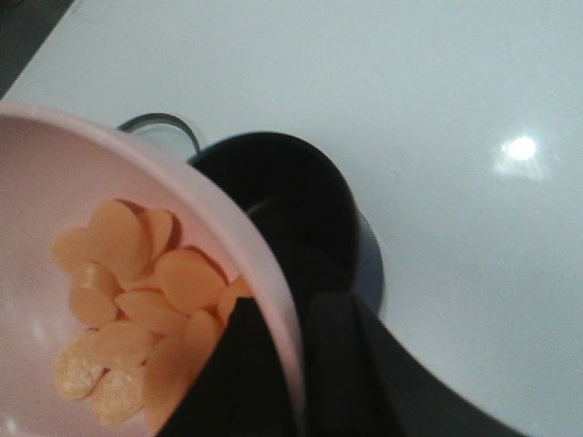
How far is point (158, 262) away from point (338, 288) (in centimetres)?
21.1

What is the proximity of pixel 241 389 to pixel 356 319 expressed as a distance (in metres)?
0.033

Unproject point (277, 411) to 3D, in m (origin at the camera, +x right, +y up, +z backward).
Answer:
(-0.002, -0.034, -0.076)

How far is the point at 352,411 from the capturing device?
0.078 meters

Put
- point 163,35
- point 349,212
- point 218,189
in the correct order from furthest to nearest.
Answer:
point 163,35 → point 349,212 → point 218,189

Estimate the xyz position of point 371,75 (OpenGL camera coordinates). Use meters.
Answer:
(0.074, 0.120, -0.406)

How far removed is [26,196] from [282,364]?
9.8 cm

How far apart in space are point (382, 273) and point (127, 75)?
40.9 cm

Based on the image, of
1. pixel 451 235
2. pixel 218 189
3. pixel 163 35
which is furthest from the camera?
pixel 163 35

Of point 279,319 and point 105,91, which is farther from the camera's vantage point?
point 105,91

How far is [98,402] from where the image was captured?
6.08 inches

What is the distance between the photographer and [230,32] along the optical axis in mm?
509

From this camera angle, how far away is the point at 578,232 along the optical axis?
0.953 ft

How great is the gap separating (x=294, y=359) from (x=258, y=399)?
13 millimetres

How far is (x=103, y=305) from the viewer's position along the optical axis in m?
0.152

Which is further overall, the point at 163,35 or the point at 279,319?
the point at 163,35

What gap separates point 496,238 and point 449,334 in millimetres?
73

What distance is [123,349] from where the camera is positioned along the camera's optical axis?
6.02 inches

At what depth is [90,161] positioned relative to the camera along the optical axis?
0.126 metres

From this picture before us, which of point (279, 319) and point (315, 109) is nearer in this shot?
point (279, 319)

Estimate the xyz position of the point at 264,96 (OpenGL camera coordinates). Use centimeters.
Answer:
(-2.4, 11.3, -45.1)

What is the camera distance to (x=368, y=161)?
1.222 ft

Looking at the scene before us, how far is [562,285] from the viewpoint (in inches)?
11.16
